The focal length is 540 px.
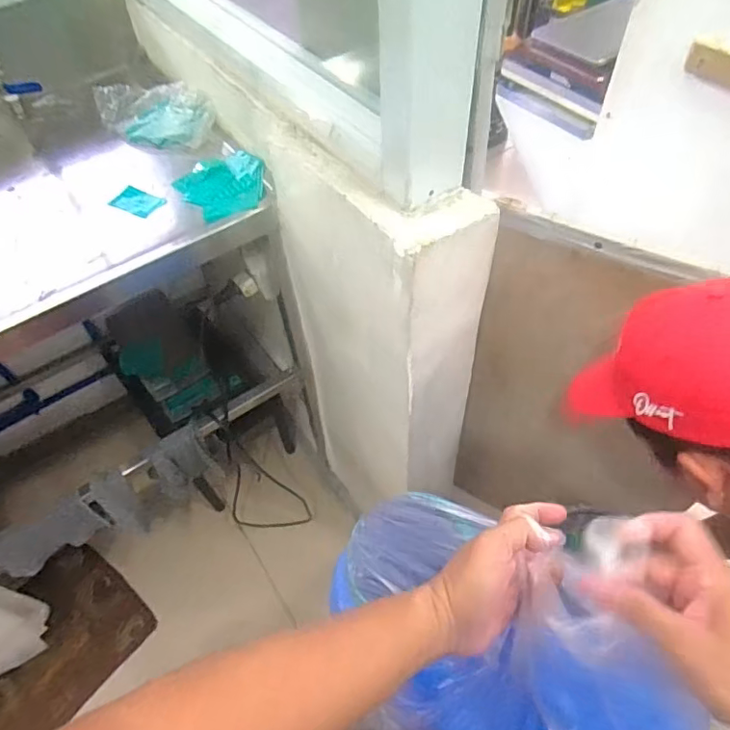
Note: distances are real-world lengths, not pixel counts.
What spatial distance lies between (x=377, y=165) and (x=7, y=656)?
112.1 centimetres

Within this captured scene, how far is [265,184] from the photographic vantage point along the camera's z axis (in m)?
0.792

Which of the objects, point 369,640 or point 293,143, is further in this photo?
point 293,143

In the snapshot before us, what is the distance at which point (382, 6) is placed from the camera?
44.2cm

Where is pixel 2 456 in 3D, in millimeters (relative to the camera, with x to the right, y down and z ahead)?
(-992, 249, 1481)

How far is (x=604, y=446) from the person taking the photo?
1043 mm

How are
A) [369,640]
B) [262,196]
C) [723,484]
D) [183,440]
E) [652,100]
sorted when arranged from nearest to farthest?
[369,640], [723,484], [262,196], [183,440], [652,100]

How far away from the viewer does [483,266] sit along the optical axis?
0.624 meters

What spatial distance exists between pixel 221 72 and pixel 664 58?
860 mm

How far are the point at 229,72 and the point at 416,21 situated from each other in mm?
446

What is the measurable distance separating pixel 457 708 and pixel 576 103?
1.300 m

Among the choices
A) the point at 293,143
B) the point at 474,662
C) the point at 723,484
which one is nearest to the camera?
the point at 474,662

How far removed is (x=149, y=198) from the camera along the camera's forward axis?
821mm

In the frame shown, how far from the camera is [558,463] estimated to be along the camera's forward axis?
1.121 meters

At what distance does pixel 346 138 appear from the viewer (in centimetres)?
60.9

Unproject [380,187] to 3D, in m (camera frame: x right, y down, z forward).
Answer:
(0.017, -0.196, 0.596)

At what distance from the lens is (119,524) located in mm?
1019

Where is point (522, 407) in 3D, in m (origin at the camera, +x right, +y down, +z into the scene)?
(0.307, 0.083, 1.055)

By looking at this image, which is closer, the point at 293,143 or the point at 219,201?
the point at 293,143

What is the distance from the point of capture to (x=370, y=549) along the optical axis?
1.628 ft

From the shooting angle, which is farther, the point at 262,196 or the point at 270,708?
the point at 262,196

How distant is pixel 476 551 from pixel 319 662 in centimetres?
12.8

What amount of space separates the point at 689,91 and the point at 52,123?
1201mm
